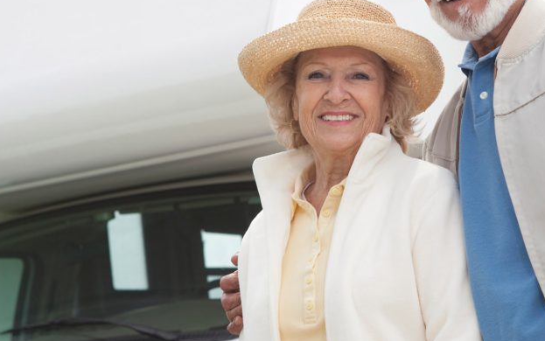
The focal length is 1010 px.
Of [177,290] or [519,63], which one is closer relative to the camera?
[519,63]

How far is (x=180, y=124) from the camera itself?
3618 millimetres

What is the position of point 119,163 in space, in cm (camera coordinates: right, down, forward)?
(-58, -3, 387)

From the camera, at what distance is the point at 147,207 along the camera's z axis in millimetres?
4217

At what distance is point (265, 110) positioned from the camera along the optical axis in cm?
348

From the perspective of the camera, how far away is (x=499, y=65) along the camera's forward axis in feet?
7.84

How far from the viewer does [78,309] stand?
419 cm

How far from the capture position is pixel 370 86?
2.64 meters

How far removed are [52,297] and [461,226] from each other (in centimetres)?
241

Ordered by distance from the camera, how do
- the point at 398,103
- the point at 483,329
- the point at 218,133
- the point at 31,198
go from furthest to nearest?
1. the point at 31,198
2. the point at 218,133
3. the point at 398,103
4. the point at 483,329

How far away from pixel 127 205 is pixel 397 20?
1.40m

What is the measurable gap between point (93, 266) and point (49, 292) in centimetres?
24

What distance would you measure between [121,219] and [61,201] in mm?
357

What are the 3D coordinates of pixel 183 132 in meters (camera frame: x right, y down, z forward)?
(-0.32, -0.14, 3.65)

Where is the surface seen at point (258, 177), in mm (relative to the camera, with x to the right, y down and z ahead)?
(-37, 18, 2742)

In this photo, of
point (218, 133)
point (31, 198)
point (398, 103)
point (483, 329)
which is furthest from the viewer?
point (31, 198)

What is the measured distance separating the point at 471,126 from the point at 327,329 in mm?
611

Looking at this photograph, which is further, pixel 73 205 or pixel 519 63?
pixel 73 205

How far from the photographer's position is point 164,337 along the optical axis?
3696 millimetres

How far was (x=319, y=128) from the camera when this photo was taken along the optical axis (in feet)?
8.57

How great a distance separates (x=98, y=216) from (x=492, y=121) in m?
2.39

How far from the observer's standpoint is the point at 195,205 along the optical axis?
4.11 metres

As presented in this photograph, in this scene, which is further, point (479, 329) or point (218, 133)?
point (218, 133)
